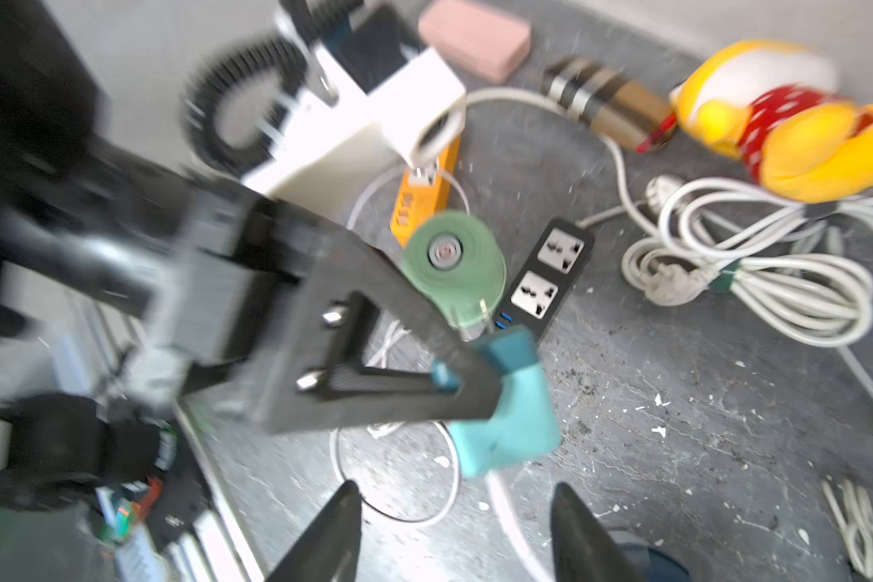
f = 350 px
Operator: Need to know: does aligning with the black power strip at (x=551, y=273) require a leftward move of the jaws?
A. No B. Yes
Robot: A.
Operator: In which lateral direction, left or right, does the orange strip at (x=422, y=198) sit relative to the gripper?
A. left B. right
Robot: A.
Operator: tcp to the mint green grinder at (x=453, y=268) along the approach axis, how far
A. 19 centimeters B. 9 centimeters C. 13 centimeters D. 6 centimeters
Robot: A.
